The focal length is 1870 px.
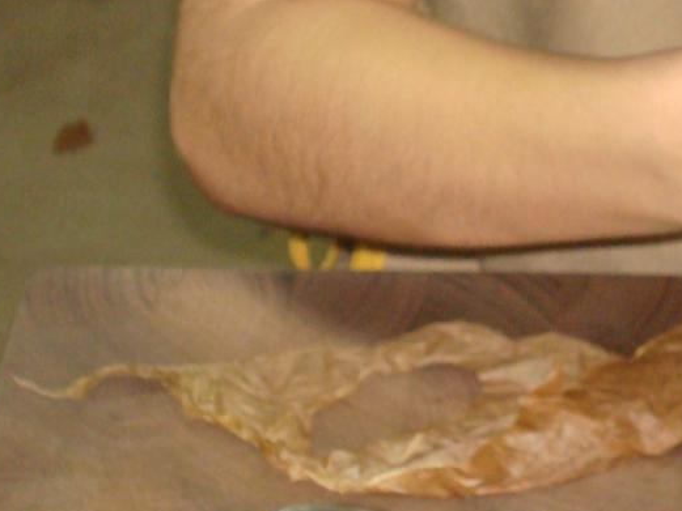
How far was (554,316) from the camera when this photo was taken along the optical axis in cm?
98

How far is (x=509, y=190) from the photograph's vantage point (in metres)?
0.91

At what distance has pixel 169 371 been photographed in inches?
37.8

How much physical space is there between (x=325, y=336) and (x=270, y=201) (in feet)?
0.27

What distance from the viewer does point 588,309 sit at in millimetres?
981

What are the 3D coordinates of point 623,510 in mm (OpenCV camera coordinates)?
(132, 119, 871)

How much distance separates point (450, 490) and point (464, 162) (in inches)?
6.2

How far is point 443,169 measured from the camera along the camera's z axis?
0.92m

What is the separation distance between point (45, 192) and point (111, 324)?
1642 millimetres

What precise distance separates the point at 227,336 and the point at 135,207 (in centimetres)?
158

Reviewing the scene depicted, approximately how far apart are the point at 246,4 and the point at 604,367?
0.86 ft

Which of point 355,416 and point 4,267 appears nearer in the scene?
point 355,416

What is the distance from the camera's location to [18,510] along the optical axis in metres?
0.91

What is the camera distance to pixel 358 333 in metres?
0.98

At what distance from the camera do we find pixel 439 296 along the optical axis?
100 cm

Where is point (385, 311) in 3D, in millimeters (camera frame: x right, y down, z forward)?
(24, 30, 992)

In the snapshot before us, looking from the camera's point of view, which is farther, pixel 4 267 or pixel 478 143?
pixel 4 267

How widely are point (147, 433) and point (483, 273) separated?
0.20 meters

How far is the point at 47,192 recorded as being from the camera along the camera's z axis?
8.57 feet

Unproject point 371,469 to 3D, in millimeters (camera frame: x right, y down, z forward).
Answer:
(15, 102, 897)
